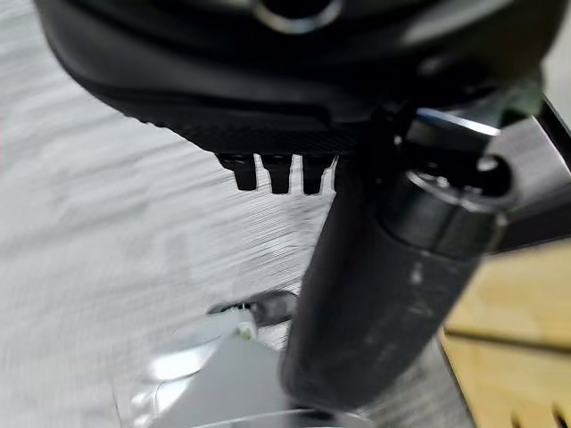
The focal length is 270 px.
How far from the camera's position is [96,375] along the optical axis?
525 mm

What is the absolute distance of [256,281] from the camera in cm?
59.4

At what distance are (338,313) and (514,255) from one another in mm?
353

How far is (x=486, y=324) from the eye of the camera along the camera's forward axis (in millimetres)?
405

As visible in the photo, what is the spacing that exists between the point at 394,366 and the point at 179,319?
58.1cm

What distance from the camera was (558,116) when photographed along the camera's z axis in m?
0.762

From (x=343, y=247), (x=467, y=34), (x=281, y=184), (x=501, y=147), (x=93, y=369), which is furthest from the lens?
(x=501, y=147)

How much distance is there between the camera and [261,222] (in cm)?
63.4

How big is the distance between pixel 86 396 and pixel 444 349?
0.712m

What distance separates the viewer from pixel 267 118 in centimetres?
6.1

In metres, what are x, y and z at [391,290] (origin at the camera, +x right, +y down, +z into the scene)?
(0.021, 0.015, 0.061)

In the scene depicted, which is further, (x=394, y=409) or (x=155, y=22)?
(x=394, y=409)

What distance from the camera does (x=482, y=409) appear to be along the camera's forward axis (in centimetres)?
48.4

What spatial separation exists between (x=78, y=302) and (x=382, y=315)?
0.697 m

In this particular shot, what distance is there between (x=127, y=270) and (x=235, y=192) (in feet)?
0.948

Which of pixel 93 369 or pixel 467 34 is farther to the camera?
pixel 93 369

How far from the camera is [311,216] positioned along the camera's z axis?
64.7cm

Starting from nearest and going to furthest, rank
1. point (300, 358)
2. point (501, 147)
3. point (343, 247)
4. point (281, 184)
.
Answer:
1. point (343, 247)
2. point (300, 358)
3. point (281, 184)
4. point (501, 147)

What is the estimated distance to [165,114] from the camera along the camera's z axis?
0.062 metres

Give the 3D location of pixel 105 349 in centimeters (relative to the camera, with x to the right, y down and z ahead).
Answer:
(-38.5, 24.7, 53.8)

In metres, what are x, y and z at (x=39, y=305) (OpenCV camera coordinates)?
(-0.531, 0.164, 0.549)

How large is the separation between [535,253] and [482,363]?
0.799 feet

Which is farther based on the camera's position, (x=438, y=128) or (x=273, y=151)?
(x=273, y=151)
